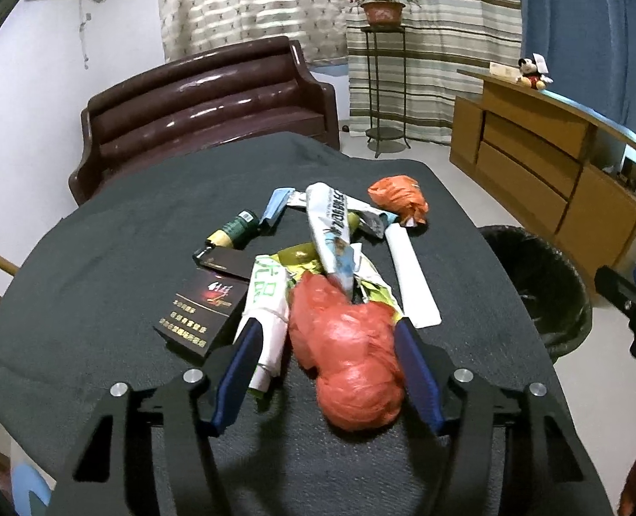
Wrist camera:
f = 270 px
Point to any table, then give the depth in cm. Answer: (111,246), 27.3 centimetres
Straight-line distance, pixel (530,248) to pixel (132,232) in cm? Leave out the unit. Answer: 59.4
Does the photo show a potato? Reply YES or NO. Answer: NO.
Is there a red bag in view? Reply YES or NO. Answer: YES.
